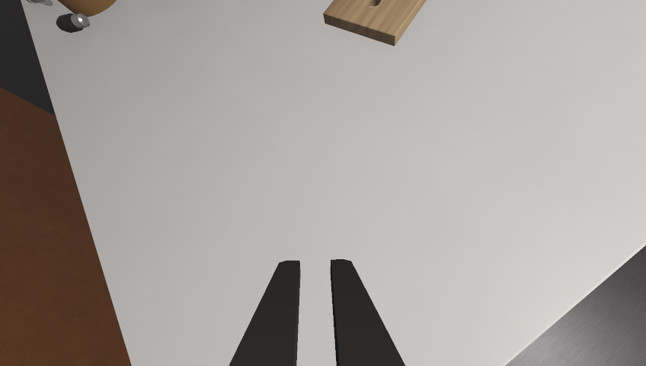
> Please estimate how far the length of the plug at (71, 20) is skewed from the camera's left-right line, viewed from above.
About 3°
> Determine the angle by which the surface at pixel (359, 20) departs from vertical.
About 88°
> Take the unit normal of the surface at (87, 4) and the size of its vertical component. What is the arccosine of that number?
About 85°
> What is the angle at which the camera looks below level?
About 67°
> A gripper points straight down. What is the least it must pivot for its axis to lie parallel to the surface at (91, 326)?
About 0°
